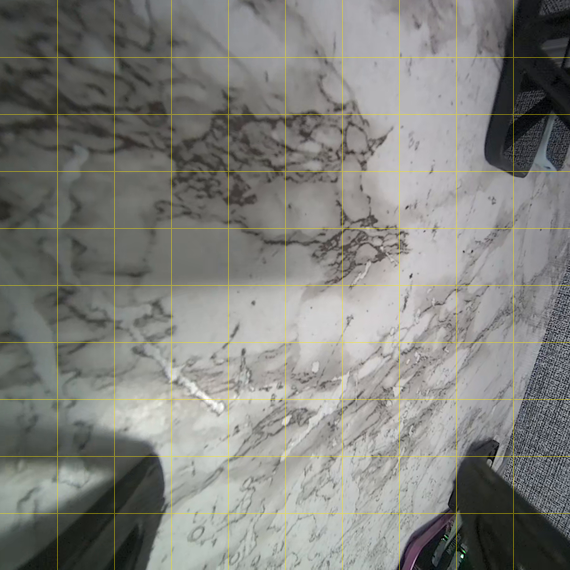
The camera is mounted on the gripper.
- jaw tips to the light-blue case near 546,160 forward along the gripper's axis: 21.3 cm
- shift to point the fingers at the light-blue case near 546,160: right 19.9 cm, up 6.1 cm
